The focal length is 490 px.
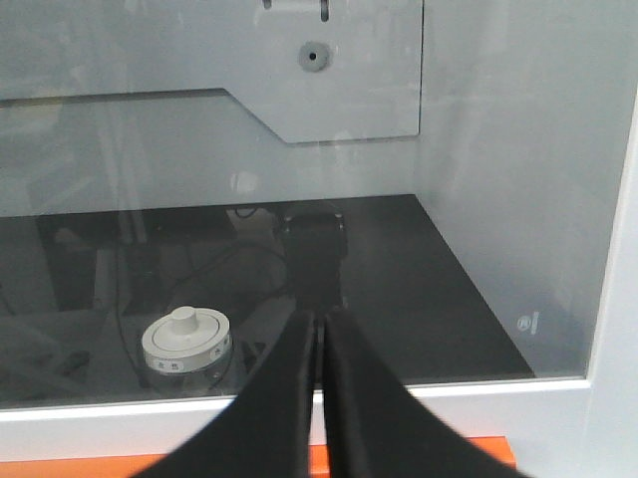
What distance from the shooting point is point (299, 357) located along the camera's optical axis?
9.2 centimetres

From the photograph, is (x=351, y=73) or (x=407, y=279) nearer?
(x=407, y=279)

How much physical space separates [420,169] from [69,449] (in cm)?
69.5

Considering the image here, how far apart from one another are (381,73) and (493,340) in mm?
620

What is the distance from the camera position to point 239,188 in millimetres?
936

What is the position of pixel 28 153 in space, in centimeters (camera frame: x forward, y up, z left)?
(85.6, 12.4, 51.2)

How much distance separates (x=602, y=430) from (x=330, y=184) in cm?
57.6

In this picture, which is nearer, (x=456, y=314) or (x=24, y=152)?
(x=456, y=314)

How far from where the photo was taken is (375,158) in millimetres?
823

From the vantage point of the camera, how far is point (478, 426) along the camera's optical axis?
32.9cm

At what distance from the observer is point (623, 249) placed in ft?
0.92

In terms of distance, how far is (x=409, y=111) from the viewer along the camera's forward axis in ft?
2.88

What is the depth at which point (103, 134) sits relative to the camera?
89.9 centimetres

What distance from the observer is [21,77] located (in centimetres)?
84.3

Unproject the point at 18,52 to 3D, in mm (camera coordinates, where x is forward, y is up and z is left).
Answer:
(830, 291, 514)

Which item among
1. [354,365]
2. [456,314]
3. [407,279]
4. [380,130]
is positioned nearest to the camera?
[354,365]

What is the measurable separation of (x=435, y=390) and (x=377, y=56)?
68.0cm

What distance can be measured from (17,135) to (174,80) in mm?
273

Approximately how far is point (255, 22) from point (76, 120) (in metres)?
0.36

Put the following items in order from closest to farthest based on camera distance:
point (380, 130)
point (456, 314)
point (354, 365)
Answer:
point (354, 365) → point (456, 314) → point (380, 130)

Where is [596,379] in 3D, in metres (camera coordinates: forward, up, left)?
(0.310, -0.097, -0.169)

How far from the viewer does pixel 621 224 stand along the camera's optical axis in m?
0.28

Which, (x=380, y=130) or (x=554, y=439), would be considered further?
(x=380, y=130)
